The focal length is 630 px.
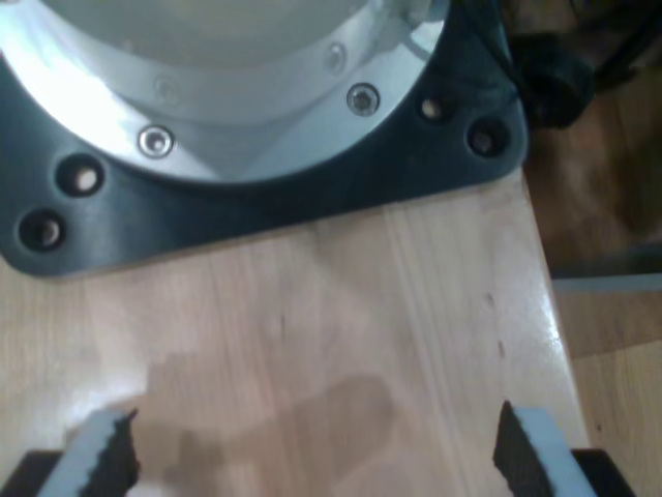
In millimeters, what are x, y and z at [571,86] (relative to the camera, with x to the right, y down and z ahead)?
(67, -46, 177)

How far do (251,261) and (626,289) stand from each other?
44.3 centimetres

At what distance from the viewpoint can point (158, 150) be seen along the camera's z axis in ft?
0.510

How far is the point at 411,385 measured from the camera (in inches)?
7.13

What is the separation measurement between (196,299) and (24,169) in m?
0.057

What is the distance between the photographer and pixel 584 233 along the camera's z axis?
39.83 inches

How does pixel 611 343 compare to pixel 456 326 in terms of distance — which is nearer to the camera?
pixel 456 326

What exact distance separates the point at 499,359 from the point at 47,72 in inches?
5.61

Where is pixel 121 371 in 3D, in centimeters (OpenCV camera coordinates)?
(-5.8, 3.2, 17.4)

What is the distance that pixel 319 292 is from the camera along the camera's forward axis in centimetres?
18.0

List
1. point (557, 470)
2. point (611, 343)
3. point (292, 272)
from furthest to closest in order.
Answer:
1. point (611, 343)
2. point (292, 272)
3. point (557, 470)

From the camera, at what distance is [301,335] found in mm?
179

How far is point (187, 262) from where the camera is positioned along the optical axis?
17.7cm

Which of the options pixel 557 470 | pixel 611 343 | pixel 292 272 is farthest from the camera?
pixel 611 343

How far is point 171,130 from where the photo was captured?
138mm

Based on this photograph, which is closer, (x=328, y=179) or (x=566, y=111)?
(x=328, y=179)

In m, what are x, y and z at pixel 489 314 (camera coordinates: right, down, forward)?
(0.046, 0.018, 0.184)

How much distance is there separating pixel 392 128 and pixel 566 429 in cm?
10.0

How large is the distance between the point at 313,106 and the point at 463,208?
7.1 centimetres

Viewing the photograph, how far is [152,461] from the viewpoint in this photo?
0.174m

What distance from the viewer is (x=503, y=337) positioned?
0.603ft

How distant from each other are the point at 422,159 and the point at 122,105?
8.5 cm
